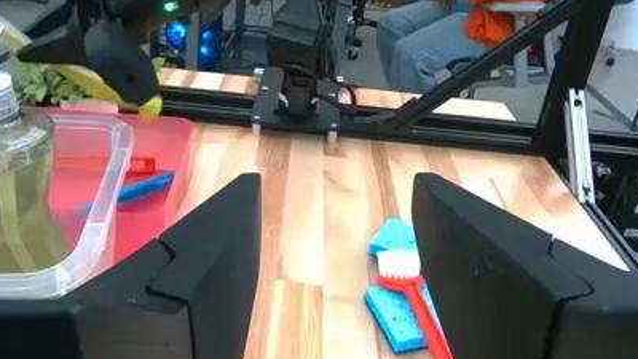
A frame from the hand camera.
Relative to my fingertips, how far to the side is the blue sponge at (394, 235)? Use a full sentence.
The left/right gap between the gripper fingers and the blue sponge at (394, 235) measures 8.1 cm right.
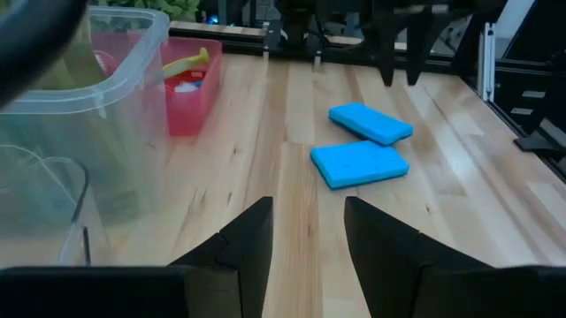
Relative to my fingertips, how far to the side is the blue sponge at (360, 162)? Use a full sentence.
The left/right gap between the gripper fingers and the blue sponge at (360, 162) measures 7.8 cm right.
